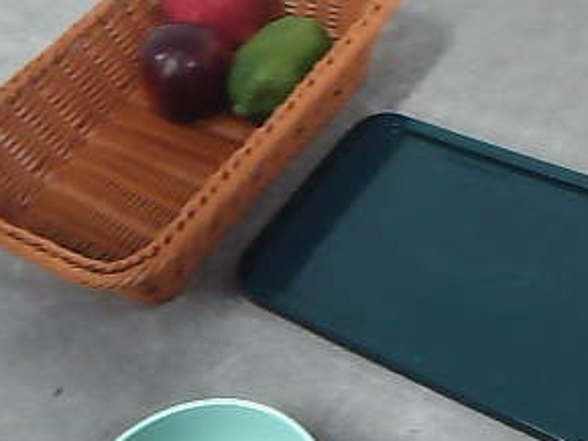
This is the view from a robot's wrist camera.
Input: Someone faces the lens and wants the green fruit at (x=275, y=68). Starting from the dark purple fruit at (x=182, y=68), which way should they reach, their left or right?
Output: Left
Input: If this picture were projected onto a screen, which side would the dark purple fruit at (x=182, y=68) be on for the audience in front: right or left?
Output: Left
